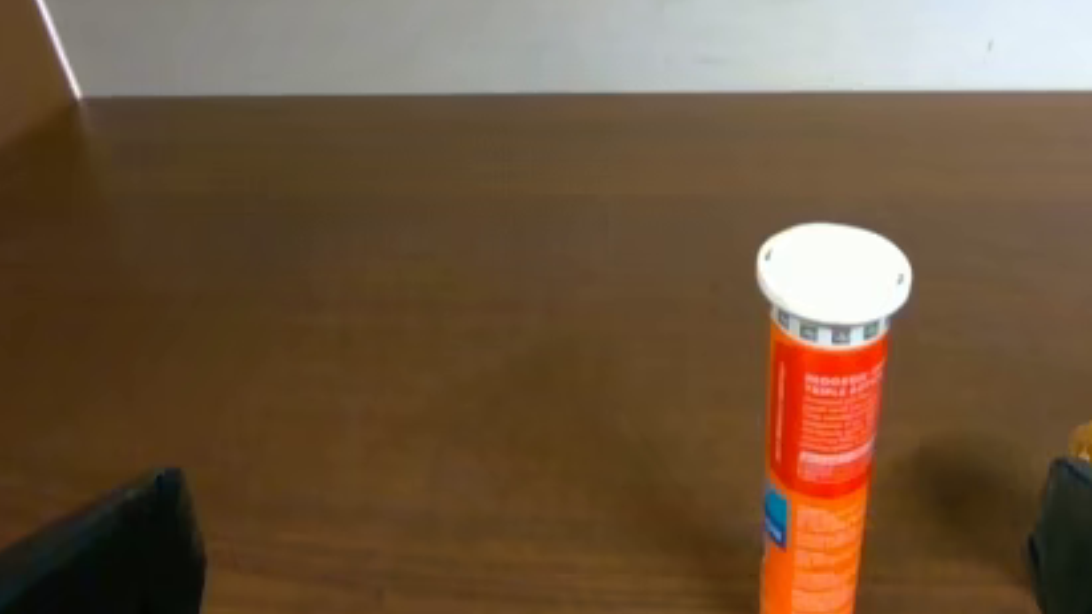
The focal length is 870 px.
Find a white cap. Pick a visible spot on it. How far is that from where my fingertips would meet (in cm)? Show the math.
Where the fingertips would meet: at (617, 509), depth ≈ 9.5 cm
White cap: at (830, 269), depth ≈ 18.8 cm
Forward = object depth − fingertip depth = 18.8 − 9.5 = 9.3 cm
Right of the fingertips ≈ 4.5 cm
Down from the fingertips ≈ -1.9 cm
Straight-line distance = √(forward² + right² + down²) = √(9.3² + 4.5² + (-1.9)²) = 10.5 cm
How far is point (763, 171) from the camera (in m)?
0.523
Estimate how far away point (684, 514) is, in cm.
30.6
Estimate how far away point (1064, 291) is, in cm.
40.2
